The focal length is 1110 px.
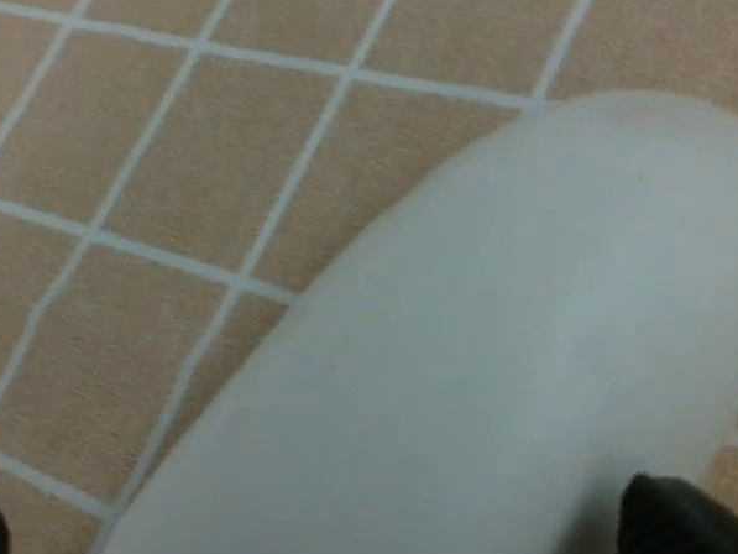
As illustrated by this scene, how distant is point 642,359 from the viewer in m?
0.140

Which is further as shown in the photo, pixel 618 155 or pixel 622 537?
pixel 618 155

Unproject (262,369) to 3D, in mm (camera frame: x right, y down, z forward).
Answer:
(-14, 12, 149)

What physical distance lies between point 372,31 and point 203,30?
0.142 feet

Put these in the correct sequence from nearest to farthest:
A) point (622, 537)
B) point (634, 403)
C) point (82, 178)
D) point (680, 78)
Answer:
point (622, 537) → point (634, 403) → point (680, 78) → point (82, 178)

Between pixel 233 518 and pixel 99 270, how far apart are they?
0.350 ft

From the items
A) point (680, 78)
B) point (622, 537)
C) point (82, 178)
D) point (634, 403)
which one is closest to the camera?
point (622, 537)

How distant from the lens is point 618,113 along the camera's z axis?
0.528 ft

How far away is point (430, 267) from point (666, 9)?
9.4 cm

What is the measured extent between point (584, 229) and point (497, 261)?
0.012 metres

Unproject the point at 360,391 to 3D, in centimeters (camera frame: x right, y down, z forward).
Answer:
(-0.1, 1.4, 13.9)

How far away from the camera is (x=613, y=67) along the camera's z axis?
0.688 feet

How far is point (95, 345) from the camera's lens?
22.1 centimetres

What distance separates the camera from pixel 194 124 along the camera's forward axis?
241 millimetres

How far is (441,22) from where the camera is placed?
0.230 meters

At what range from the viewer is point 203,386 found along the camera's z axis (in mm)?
207

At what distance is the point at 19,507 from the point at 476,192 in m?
0.113

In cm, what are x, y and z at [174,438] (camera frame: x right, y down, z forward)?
(-3.6, 3.0, 20.3)

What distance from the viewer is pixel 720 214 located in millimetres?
150

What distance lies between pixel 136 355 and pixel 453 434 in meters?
0.098

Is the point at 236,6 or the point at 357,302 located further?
the point at 236,6

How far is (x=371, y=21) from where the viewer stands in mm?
237

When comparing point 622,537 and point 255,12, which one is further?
point 255,12
